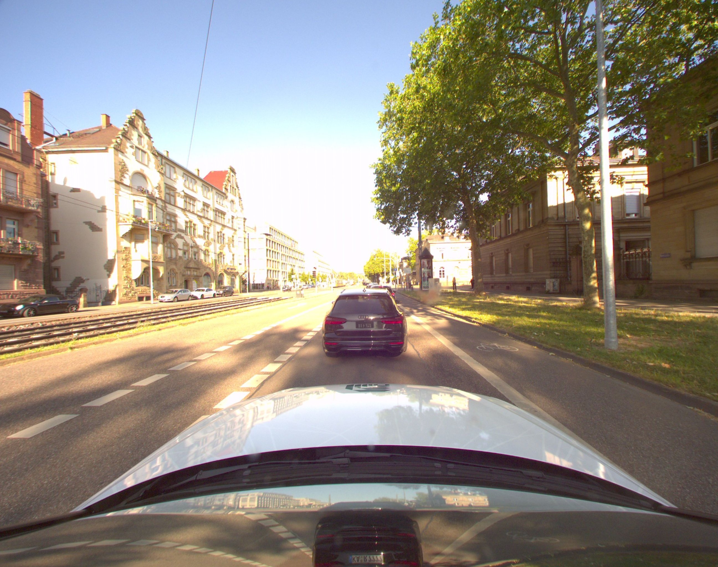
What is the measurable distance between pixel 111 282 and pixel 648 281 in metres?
42.8

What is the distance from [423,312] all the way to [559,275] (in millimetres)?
13532

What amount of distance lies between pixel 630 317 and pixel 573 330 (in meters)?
2.80

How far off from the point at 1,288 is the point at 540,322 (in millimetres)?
33238

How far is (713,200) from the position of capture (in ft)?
35.3

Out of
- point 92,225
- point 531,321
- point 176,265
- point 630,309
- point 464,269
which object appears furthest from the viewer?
point 464,269

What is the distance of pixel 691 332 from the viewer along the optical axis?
586 cm

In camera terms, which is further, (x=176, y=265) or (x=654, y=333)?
(x=176, y=265)

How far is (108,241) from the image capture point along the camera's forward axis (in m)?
27.7

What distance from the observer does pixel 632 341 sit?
18.3ft

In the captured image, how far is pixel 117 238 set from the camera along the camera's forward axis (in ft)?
91.5

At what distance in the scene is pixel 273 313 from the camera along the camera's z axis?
1418cm

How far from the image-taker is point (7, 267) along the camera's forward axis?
19.6 metres

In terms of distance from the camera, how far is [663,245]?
1268cm

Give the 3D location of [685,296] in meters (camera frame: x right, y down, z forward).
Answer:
(14.14, 0.62, 11.82)

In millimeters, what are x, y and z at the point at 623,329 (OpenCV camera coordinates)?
(6366, 1142, 6584)

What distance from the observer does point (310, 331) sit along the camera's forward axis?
8.85m

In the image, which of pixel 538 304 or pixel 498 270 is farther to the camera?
pixel 498 270

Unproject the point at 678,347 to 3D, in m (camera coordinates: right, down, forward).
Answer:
(5.63, 1.15, 4.80)

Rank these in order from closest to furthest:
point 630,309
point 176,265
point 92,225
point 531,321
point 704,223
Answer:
point 531,321 < point 630,309 < point 704,223 < point 92,225 < point 176,265

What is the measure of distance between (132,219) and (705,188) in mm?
43230

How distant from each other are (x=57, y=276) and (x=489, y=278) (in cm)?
4671
